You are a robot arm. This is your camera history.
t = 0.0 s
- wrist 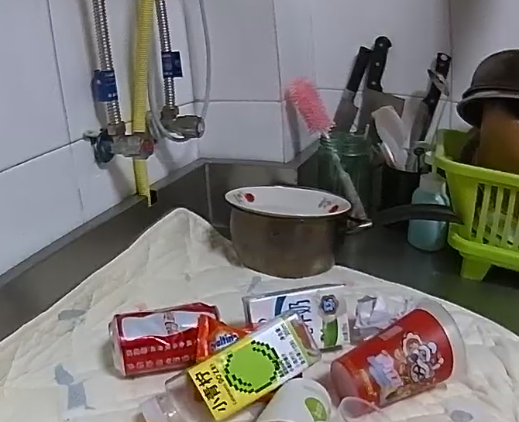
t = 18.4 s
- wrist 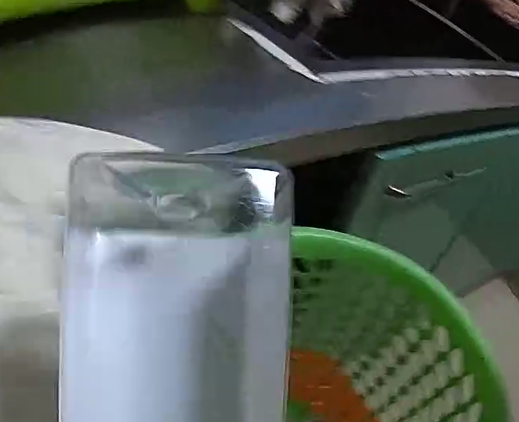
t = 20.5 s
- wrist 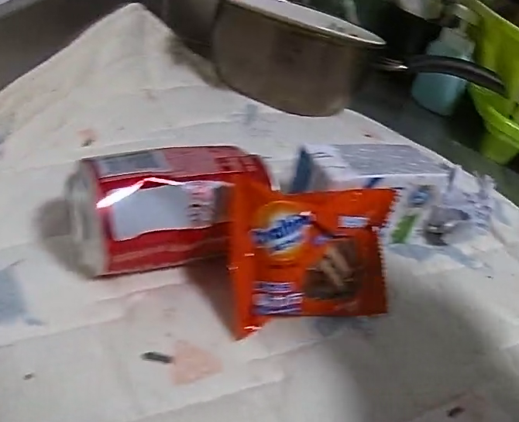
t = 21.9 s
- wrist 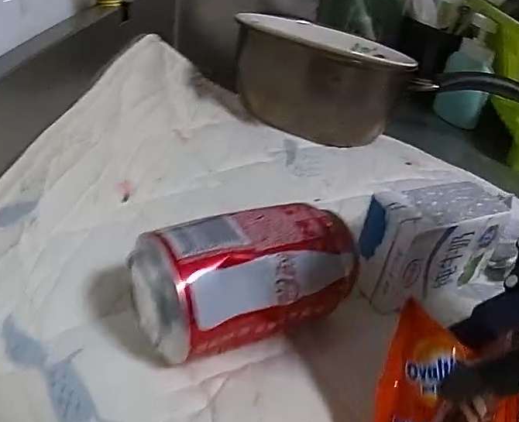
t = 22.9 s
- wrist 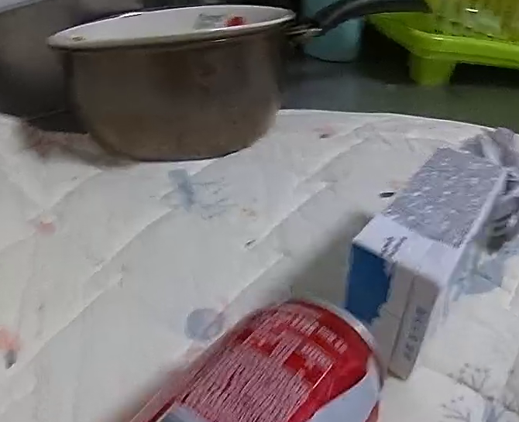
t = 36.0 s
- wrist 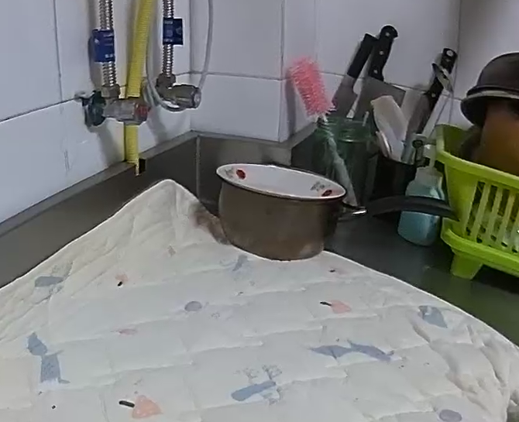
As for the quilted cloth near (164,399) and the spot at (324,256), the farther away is the spot at (324,256).
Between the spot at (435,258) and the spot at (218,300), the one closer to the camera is the spot at (218,300).
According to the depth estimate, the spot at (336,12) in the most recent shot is 892 millimeters from the camera.
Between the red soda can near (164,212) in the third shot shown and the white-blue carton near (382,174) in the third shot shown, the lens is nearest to the red soda can.
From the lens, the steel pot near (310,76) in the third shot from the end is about 418 millimeters away.
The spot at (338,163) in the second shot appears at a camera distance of 462 millimeters.
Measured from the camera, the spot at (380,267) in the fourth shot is 282 millimeters away.
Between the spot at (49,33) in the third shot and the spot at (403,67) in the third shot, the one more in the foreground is the spot at (49,33) in the third shot.
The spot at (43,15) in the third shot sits 331 millimeters from the camera.
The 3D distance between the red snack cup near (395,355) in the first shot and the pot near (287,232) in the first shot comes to 272 millimeters.
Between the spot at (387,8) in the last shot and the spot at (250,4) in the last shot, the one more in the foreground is the spot at (250,4) in the last shot.
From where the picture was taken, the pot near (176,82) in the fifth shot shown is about 304 millimeters away.
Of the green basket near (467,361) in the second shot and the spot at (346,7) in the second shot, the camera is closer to the green basket near (467,361) in the second shot.
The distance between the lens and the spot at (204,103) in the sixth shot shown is 816 millimeters.
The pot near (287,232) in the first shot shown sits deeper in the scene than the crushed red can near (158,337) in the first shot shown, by 195 millimeters.
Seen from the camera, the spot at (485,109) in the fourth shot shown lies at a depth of 658 millimeters.
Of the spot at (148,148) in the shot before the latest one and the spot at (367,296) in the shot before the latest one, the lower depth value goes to the spot at (367,296) in the shot before the latest one.
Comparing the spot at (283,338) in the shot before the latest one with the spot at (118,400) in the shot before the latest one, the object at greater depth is the spot at (118,400) in the shot before the latest one.
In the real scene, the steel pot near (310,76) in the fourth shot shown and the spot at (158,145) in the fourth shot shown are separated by 148 millimeters, point to point.
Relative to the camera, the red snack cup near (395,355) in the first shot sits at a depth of 403 millimeters.
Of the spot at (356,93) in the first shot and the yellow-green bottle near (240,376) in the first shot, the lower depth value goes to the yellow-green bottle near (240,376) in the first shot.
